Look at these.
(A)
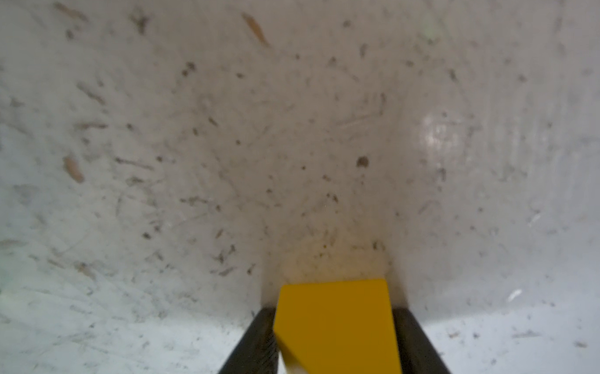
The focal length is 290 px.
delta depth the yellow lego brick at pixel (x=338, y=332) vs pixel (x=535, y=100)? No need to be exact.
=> 2 cm
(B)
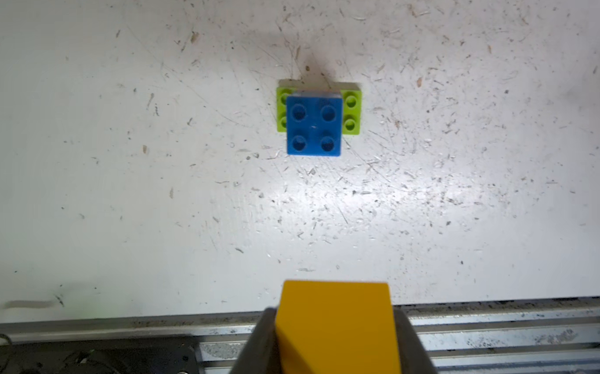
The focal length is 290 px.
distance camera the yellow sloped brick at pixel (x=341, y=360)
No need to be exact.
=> 7 cm
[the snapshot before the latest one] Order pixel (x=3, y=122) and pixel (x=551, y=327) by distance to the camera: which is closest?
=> pixel (x=3, y=122)
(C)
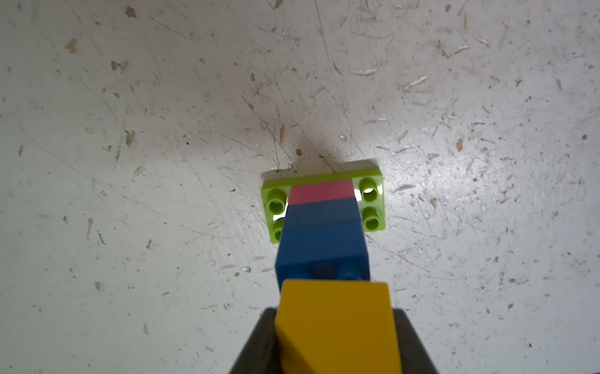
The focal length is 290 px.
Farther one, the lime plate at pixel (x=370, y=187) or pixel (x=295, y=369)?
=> the lime plate at pixel (x=370, y=187)
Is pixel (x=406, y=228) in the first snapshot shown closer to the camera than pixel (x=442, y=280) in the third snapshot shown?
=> yes
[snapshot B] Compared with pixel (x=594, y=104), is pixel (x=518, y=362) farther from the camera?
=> yes
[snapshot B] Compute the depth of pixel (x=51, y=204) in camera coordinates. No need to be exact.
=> 28 cm
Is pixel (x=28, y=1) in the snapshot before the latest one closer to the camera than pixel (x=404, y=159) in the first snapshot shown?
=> no
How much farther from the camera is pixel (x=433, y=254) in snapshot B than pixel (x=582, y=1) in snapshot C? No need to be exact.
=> 14 cm
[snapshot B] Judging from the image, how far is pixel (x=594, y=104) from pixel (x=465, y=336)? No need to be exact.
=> 22 cm
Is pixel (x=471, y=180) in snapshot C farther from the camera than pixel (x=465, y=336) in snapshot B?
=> no
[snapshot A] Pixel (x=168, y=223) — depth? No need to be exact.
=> 8 cm
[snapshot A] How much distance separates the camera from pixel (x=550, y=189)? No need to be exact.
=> 6 cm
